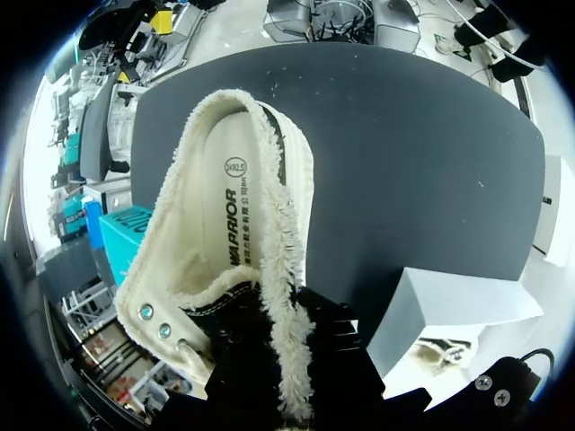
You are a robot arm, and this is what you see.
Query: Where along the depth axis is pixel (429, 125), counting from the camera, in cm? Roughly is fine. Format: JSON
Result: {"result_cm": 21}
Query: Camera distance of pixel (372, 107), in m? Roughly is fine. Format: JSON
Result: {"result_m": 0.23}
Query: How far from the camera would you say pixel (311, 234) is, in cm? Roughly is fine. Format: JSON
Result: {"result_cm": 32}
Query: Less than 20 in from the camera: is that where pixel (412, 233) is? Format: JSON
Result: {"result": true}
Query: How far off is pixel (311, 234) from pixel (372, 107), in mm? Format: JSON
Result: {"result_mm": 233}
